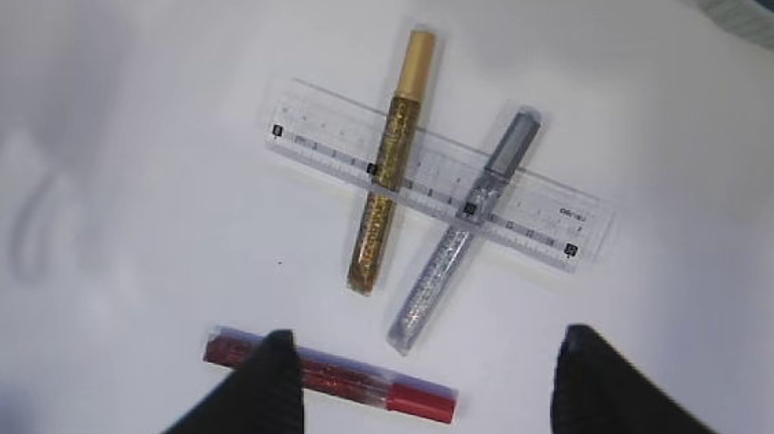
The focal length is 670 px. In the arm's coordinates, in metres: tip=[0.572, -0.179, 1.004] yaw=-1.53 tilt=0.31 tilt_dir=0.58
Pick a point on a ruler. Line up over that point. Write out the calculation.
Ruler: at (435, 173)
Where the gripper would land: (486, 191)
Offset right in the picture ≈ -0.026 m
Offset up in the picture ≈ 0.008 m
Picture right, in the arm's axes = (cos(yaw), sin(yaw)) = (cos(-1.53), sin(-1.53)) = (0.041, -0.999)
Picture up, in the arm's axes = (-sin(yaw), cos(yaw)) = (0.999, 0.041)
Move = offset right * picture right + offset up * picture up = -0.026 * (0.041, -0.999) + 0.008 * (0.999, 0.041) = (0.007, 0.026) m
New position = tip + move = (0.572, -0.179) + (0.007, 0.026) = (0.579, -0.153) m
Distance to move = sqrt(0.007^2 + 0.026^2) = 0.027 m
Lined up before the move (within 0.02 m)? 0.027 >= 0.02, so no
